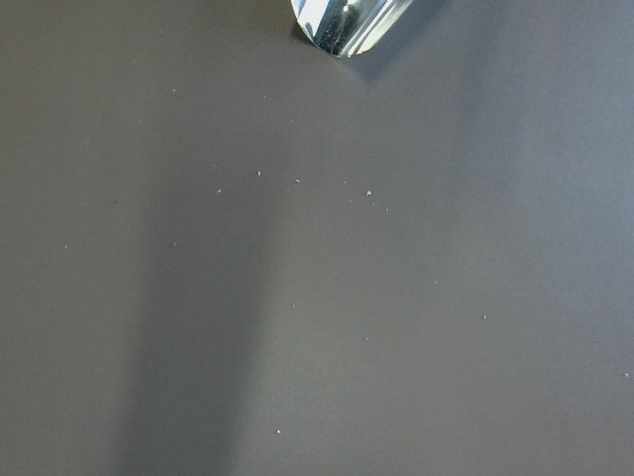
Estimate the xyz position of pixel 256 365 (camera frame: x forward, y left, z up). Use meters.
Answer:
(0.339, 0.046, -0.095)

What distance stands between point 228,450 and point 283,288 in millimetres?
129

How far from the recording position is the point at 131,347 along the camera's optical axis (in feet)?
1.123

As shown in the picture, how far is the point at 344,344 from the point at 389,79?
7.59 inches

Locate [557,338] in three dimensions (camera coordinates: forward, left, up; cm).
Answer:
(32.7, -17.1, -7.3)

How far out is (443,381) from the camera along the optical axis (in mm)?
333

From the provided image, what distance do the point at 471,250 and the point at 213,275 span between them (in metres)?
0.187

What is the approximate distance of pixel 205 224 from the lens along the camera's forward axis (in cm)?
33.6

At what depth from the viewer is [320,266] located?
0.333m

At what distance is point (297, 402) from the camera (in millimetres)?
338

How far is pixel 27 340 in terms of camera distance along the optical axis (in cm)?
34.6

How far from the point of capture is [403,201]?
1.077ft

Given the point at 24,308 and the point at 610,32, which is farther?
the point at 24,308

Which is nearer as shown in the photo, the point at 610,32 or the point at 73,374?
the point at 610,32

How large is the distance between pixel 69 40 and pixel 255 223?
191 mm

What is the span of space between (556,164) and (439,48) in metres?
0.116

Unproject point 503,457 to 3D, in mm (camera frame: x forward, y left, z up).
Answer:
(333, -135, -161)

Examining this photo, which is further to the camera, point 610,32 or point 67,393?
point 67,393

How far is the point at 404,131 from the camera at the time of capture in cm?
32.6

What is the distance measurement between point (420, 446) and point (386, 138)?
0.226 m

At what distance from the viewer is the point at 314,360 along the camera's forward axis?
0.336m
